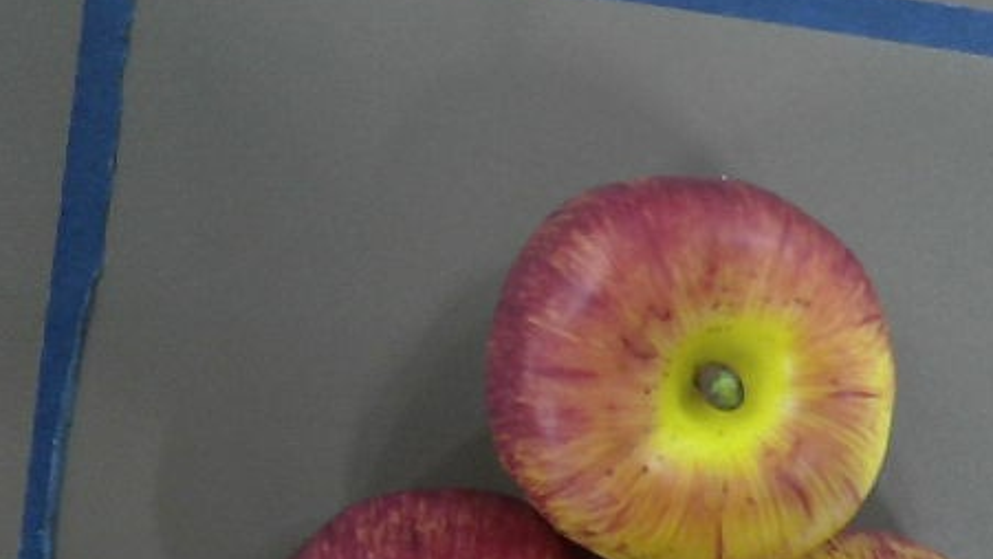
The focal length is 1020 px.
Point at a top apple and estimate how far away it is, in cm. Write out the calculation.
Position in the image: (692, 370)
Edges: (487, 373), (892, 373)
Apparent size = 892 - 487 = 405 px
True size ≈ 6.6 cm
Distance = focal length * true size / apparent size = 1020 * 6.6 / 405 = 16.6 cm
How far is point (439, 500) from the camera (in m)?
0.181
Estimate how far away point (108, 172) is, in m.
0.205
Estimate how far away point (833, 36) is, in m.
0.219
